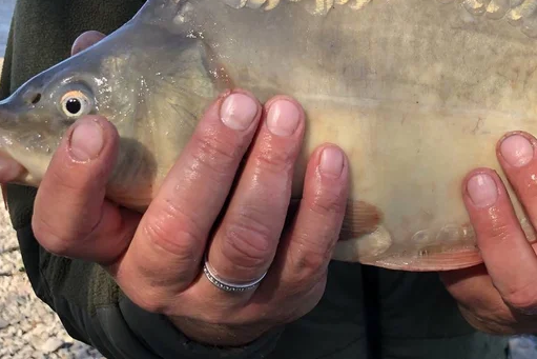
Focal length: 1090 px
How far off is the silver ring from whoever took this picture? 0.408 m
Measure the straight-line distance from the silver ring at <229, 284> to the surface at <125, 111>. 0.076 m
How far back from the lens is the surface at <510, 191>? 0.407 m
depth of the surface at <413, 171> 0.395 m
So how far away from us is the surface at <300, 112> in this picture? 0.386 m
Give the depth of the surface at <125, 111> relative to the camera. 0.401 m
